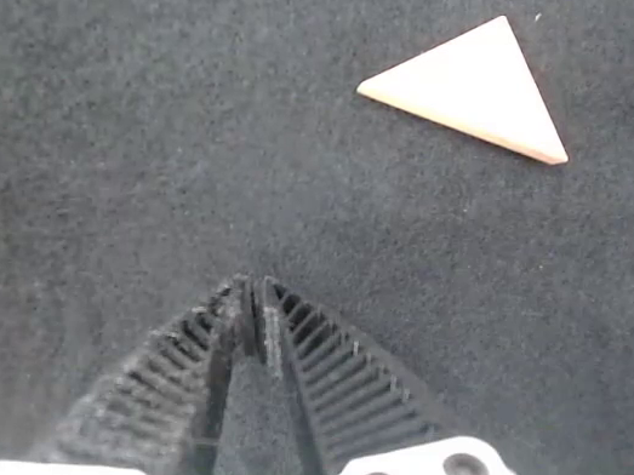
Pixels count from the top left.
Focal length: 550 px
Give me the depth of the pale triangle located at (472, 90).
123 millimetres
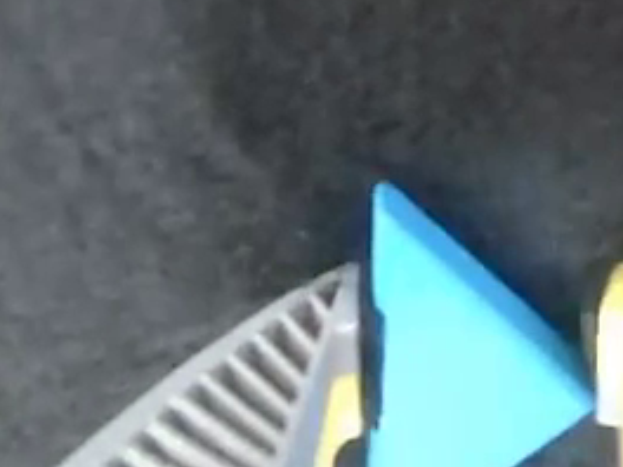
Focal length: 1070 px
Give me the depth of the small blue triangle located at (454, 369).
98 millimetres
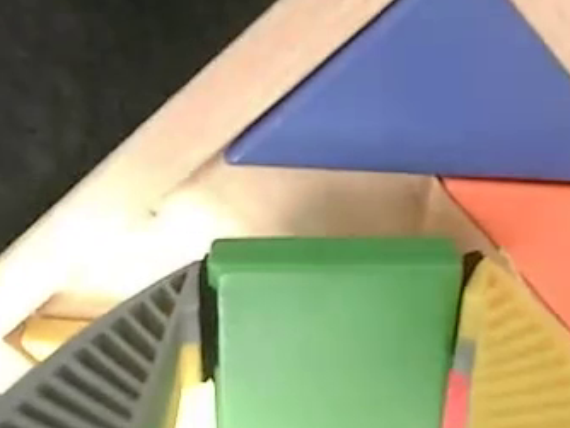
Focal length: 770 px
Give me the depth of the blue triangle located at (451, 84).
122 millimetres
